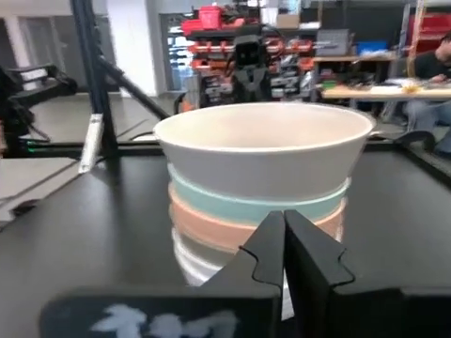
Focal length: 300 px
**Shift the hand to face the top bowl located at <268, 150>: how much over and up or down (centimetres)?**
left: 0.1 centimeters and up: 0.3 centimeters

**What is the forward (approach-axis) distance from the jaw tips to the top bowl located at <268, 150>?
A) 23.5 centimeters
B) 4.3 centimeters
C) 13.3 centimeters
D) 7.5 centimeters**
D) 7.5 centimeters

